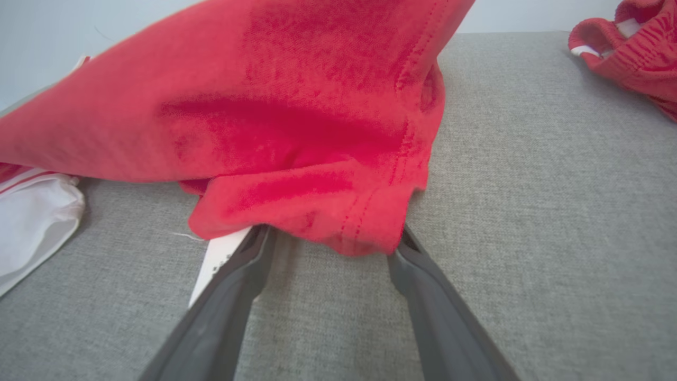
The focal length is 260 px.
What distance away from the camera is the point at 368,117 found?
4.38 inches

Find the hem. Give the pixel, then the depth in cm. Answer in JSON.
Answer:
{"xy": [339, 221], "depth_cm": 8.6}

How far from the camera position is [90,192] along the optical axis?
0.146 metres

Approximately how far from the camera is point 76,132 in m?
0.100

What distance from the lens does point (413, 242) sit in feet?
0.279

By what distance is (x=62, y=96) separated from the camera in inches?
3.69

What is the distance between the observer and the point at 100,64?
0.295 feet

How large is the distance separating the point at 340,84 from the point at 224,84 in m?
0.044

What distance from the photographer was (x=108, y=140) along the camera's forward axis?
0.331ft

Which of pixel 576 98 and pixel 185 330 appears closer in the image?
pixel 185 330

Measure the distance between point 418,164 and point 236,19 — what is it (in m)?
0.092

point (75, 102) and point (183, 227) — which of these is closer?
point (75, 102)

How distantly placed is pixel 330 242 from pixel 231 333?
0.132ft

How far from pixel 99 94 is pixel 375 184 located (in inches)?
4.28

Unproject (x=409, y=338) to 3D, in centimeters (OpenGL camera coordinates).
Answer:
(2.4, -4.8, -8.3)

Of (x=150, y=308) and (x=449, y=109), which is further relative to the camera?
(x=449, y=109)

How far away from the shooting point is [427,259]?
7.8cm

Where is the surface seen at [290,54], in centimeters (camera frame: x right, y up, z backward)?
(-1.7, 5.0, -9.5)
